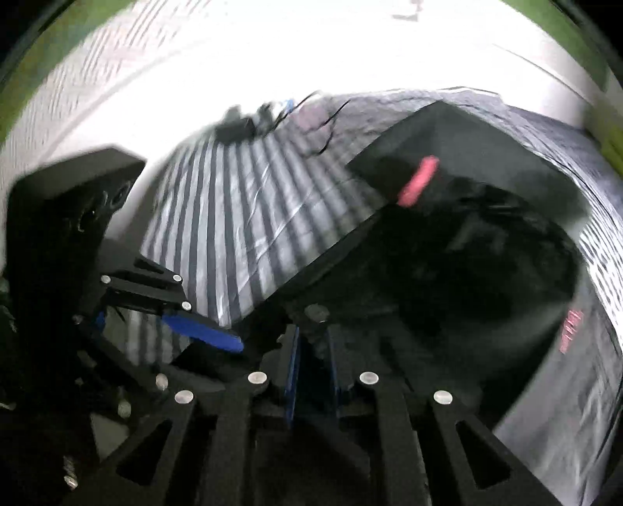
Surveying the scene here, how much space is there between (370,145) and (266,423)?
300 millimetres

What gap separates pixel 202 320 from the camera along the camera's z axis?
0.155 m

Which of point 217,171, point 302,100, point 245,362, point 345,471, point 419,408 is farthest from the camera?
point 302,100

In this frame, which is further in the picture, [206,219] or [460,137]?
[206,219]

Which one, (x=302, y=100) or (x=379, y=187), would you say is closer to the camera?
(x=379, y=187)

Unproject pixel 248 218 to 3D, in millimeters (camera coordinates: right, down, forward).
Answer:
(-77, -59, 281)

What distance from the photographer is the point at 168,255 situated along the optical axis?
270mm

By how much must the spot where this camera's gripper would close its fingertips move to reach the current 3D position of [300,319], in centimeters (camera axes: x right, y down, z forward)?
(-1.1, 0.5, 6.3)

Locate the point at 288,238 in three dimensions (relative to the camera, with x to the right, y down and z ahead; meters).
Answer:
(-0.025, -0.031, 0.253)

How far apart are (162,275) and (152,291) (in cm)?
2.3

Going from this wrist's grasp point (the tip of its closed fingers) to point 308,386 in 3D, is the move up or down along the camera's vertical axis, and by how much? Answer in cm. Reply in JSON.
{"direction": "down", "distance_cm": 4.8}

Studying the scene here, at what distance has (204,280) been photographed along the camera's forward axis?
23.9cm

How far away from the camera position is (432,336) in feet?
0.543

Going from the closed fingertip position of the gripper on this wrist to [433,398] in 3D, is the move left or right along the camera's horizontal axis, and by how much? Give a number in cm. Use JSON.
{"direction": "right", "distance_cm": 3.8}

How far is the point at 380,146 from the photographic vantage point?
0.260m

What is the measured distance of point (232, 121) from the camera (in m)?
0.401

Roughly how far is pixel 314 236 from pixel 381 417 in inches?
8.18

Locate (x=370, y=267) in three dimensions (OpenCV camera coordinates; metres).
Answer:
(0.052, -0.001, 0.212)

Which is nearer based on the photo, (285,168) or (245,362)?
(245,362)

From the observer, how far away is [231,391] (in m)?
0.069

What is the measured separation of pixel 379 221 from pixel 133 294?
8.65 inches

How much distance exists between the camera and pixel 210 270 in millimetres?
245

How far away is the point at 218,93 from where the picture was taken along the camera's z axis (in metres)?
0.426

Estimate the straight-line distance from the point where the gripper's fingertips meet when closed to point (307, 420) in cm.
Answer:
7.2

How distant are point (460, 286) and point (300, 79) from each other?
546 millimetres

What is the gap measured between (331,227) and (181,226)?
8.10 inches

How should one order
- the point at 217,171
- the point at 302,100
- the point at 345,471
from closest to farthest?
the point at 345,471, the point at 217,171, the point at 302,100
